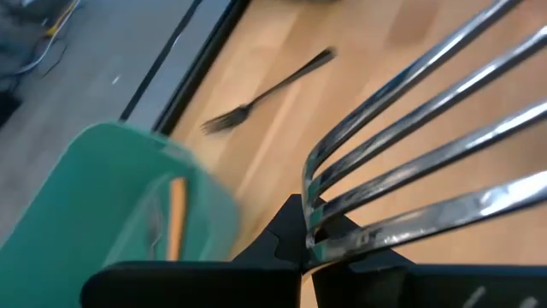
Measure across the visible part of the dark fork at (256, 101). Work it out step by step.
True span ≈ 20.8 cm
Opposite edges: (207, 132), (334, 54)
Span in pixels = √((334 − 207)² + (132 − 54)²) = 149 px
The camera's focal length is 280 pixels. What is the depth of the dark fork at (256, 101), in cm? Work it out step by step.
Distance = focal length × true span ÷ span in pixels = 280 × 20.8 ÷ 149 = 39.1 cm
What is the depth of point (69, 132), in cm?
185.9
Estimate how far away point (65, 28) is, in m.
2.381
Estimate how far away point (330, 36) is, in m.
0.393
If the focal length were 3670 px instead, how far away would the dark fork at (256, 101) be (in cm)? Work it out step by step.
Distance = focal length × true span ÷ span in pixels = 3670 × 20.8 ÷ 149 = 512.3 cm
